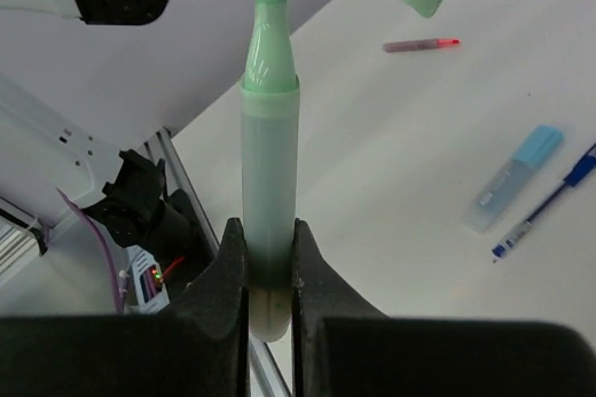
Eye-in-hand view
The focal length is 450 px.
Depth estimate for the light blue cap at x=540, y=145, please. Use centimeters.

38.9 centimetres

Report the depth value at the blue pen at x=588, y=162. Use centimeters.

36.4 centimetres

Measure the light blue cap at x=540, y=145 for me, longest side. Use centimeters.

4.2 centimetres

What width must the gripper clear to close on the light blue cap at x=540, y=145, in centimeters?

2.4 centimetres

